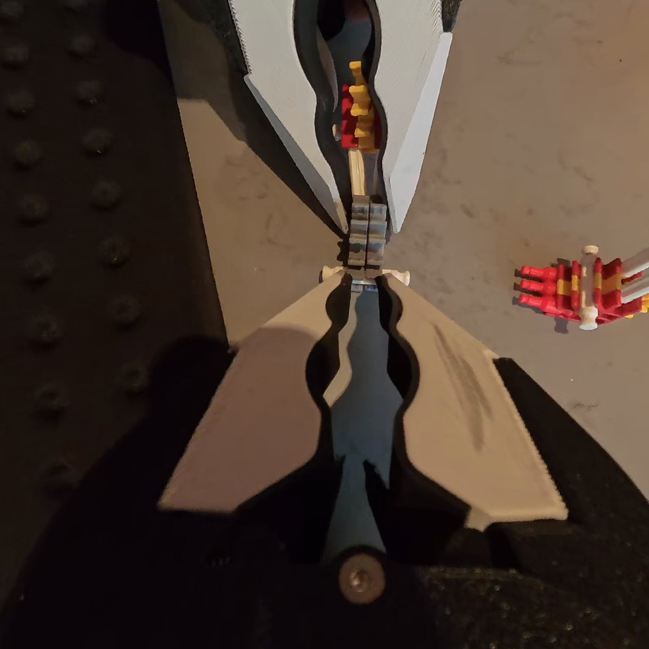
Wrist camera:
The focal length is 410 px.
Estimate the true distance between the spot at [74, 5] and the spot at [644, 469]. I need it in m. Just the number.
=> 0.283
Ranking the spot at [88, 494] and the spot at [74, 5] by distance from the camera, which comes out farther?
=> spot at [74, 5]
Which object has the greater depth, the spot at [176, 290] or the spot at [392, 239]?
=> spot at [392, 239]
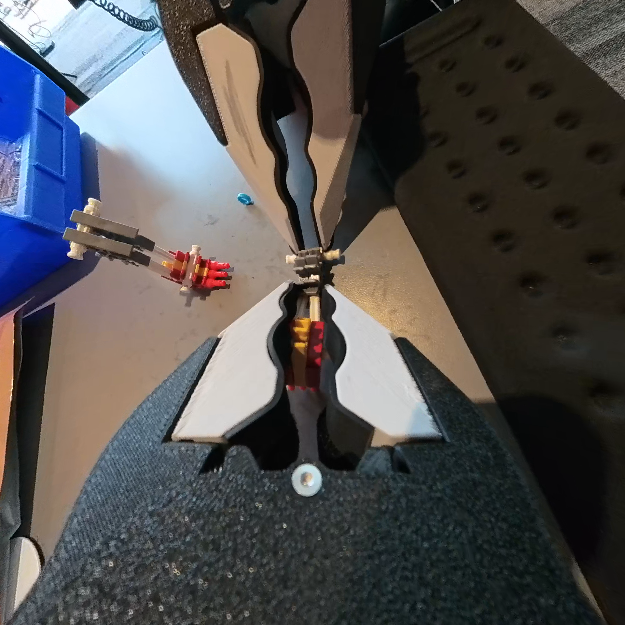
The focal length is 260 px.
Estimate the true distance between the spot at [606, 249] and the spot at [491, 148]. I need it in m. Just the number.
=> 0.065
Ranking the spot at [491, 148] and the spot at [97, 48] by distance from the camera, which comes out farther?
=> spot at [97, 48]
Which object has the greater depth, the spot at [546, 320] or the spot at [604, 72]?
=> spot at [604, 72]
